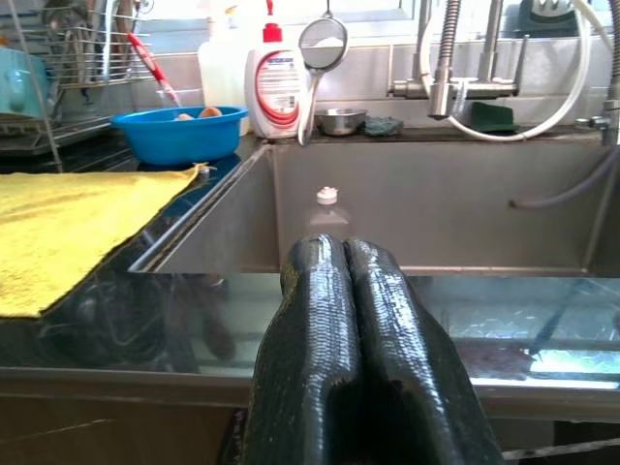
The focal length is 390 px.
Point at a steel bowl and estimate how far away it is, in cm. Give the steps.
Pixel: (334, 121)
Endpoints: (315, 122), (362, 122)
Size in the image = 362 − 315 = 47 px
True size ≈ 7.5 cm
Distance = focal length × true size / size in the image = 390 × 7.5 / 47 = 62.2 cm
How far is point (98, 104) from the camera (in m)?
0.585
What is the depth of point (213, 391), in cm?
15.3
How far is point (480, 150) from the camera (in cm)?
58.4
